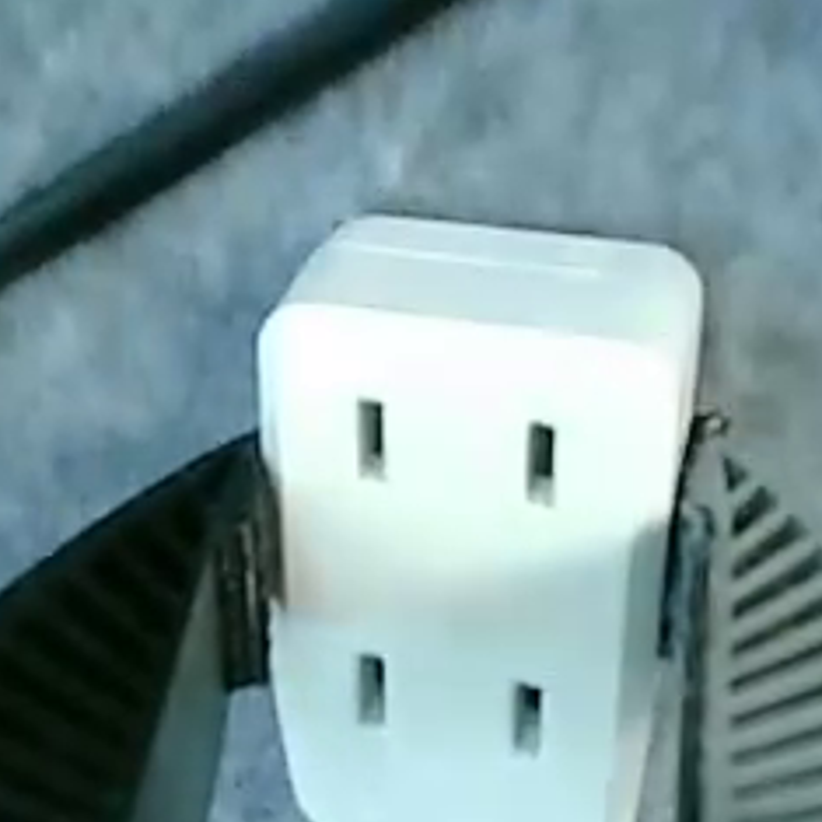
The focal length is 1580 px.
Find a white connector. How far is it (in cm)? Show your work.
Pixel: (477, 390)
Edges: (282, 536), (661, 576)
Size in the image = sqrt((661 - 282)**2 + (576 - 536)**2) = 381 px
Real size ~ 3.1 cm
Distance from the camera = focal length * real size / size in the image = 1580 * 3.1 / 381 = 12.9 cm
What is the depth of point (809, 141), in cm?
14.1
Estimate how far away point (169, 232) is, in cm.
14.5
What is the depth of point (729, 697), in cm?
9.9
